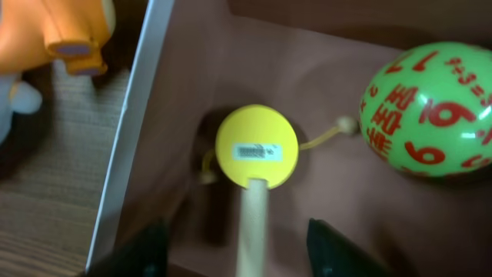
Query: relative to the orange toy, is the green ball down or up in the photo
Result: down
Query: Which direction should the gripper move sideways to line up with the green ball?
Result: right
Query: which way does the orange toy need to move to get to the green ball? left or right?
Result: right
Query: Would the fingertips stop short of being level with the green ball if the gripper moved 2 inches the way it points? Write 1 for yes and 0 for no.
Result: 0
